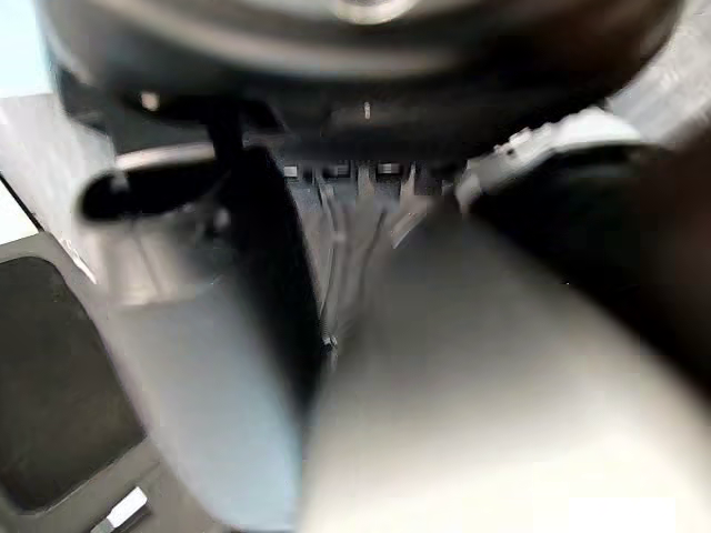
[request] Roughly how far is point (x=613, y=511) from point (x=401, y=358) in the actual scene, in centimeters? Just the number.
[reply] 4.9
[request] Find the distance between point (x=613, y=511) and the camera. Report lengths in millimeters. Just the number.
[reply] 62
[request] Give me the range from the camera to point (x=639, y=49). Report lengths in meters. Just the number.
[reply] 0.051
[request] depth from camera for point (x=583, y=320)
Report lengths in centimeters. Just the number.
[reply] 7.4
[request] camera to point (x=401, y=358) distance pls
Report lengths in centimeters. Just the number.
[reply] 6.6
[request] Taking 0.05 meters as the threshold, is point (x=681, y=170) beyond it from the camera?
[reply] yep
